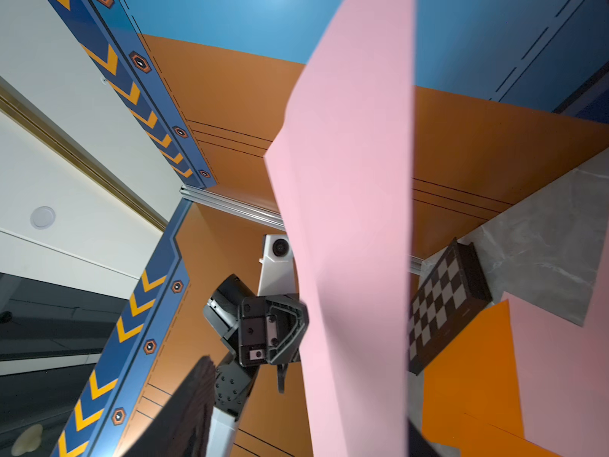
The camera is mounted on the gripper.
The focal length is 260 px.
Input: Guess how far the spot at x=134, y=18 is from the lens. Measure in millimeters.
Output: Around 413mm.
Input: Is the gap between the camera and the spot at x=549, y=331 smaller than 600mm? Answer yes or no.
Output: Yes
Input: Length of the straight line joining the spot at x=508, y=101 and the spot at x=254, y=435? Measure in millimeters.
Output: It's about 939mm.
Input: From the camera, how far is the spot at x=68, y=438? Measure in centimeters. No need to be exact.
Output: It's about 73cm away.
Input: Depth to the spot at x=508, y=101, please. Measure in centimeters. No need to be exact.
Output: 38cm or so.
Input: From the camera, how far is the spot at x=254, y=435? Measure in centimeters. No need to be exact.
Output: 76cm from the camera.
